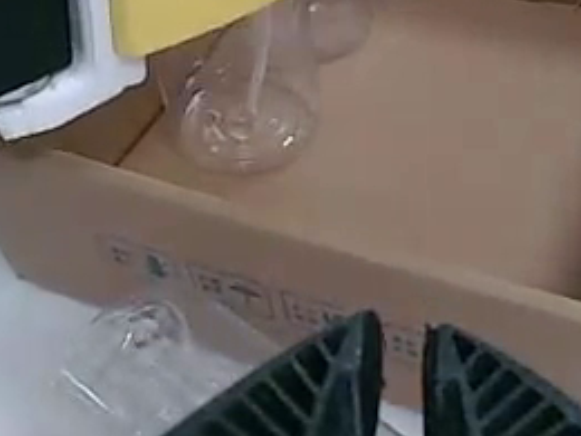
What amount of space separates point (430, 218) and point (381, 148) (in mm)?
31

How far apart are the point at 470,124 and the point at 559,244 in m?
0.054

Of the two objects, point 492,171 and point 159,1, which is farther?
point 492,171

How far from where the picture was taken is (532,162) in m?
0.298

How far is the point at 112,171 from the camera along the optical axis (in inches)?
9.13

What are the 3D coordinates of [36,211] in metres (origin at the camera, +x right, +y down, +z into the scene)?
(-0.060, -0.002, 0.256)

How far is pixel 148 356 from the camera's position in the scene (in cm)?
27.0

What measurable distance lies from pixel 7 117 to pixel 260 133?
0.387ft

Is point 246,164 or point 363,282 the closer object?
point 363,282

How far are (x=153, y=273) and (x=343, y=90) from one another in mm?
102

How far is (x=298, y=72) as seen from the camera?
312mm

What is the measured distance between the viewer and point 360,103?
1.052 feet

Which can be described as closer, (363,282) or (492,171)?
(363,282)

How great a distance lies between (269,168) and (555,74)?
98 mm

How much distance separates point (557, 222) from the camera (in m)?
0.282

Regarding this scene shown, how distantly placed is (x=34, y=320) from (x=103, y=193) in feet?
0.204

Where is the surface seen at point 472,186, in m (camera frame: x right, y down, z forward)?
(0.054, -0.009, 0.296)

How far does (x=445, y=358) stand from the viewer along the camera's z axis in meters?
0.128

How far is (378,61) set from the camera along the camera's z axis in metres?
0.333

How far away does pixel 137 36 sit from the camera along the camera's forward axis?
204 mm

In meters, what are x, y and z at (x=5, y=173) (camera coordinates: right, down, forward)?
(-0.065, -0.011, 0.249)
